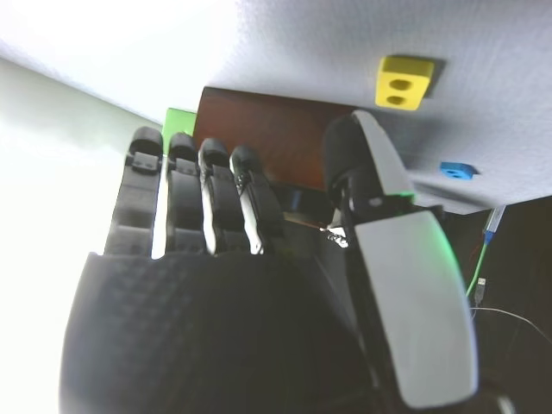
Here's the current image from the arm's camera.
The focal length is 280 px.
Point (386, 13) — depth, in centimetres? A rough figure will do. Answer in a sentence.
The estimated depth of point (386, 13) from the camera is 10 cm.

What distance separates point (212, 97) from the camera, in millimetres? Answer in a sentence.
From the lens, point (212, 97) is about 219 mm away.

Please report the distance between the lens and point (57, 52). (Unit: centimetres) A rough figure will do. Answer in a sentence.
In this image, the depth of point (57, 52) is roughly 21 cm.

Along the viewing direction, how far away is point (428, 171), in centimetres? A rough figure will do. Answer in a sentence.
The estimated depth of point (428, 171) from the camera is 34 cm.

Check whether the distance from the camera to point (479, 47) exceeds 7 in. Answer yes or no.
no

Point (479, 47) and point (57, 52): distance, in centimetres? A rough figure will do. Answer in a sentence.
The straight-line distance between point (479, 47) and point (57, 52) is 29 cm.

